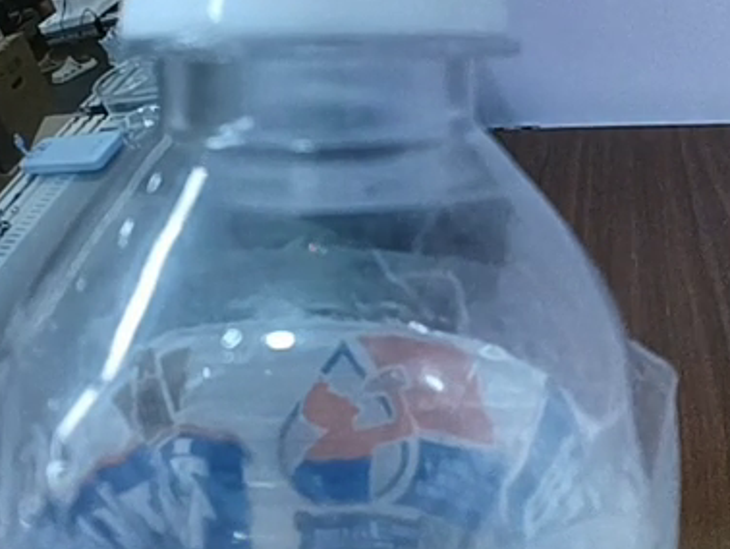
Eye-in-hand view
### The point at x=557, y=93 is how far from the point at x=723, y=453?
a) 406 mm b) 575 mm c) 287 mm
a

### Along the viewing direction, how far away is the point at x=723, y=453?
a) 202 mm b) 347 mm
b

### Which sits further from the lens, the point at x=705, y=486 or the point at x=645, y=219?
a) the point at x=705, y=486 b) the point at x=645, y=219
b

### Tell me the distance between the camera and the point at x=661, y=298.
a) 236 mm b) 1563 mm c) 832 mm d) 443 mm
d

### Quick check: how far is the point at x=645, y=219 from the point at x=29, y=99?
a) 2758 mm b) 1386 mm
a

